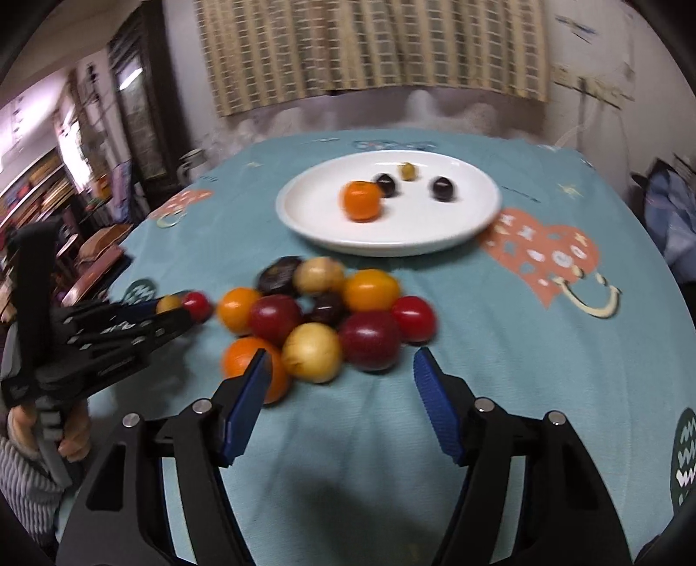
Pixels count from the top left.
(1) Which is further off, pixel column 326, row 276 or pixel column 337, row 413?
Solution: Pixel column 326, row 276
(2) What is the true 3D distance from pixel column 233, row 158 to pixel column 134, row 332?
Solution: 0.618 meters
(3) Tell me the distance from the viewpoint to pixel column 383, row 330.
Solution: 0.152 meters
(4) distance pixel column 337, row 413 and pixel column 383, row 330
Solution: 0.058 meters
(5) Could you estimate how far pixel column 150, row 273 is from the camera?
Solution: 0.295 meters
(6) Looking at this photo, what's the depth of pixel column 484, row 271?
Solution: 0.210 meters
(7) How much distance separates the camera from pixel column 233, row 158?
Solution: 0.609 meters
(8) how about pixel column 134, row 332, is it farther than 0.2 meters from the camera
Reply YES or NO.
Solution: NO
